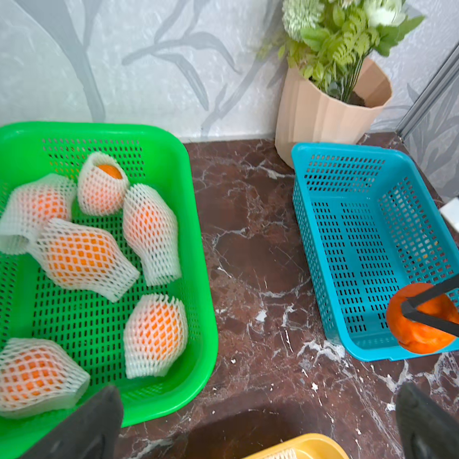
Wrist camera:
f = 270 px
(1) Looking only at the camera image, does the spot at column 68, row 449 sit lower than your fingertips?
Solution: yes
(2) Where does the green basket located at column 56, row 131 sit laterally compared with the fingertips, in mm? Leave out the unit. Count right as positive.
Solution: -281
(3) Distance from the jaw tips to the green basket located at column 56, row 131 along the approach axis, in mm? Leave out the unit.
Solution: 348
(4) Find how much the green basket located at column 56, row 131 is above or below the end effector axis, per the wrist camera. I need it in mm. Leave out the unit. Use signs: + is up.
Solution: 45
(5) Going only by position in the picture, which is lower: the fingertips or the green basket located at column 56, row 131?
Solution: the fingertips
